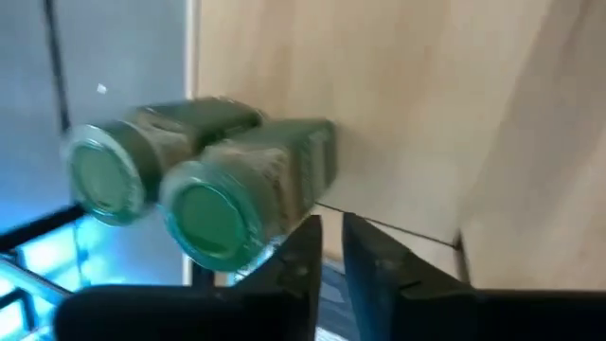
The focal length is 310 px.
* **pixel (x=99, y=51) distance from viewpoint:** 132.2 cm
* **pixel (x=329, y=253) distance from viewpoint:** 25.5 cm
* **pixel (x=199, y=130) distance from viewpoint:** 14.5 cm
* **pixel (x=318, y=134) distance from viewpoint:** 16.6 cm
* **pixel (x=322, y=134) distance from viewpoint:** 17.1 cm
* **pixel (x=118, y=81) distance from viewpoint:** 134.0 cm
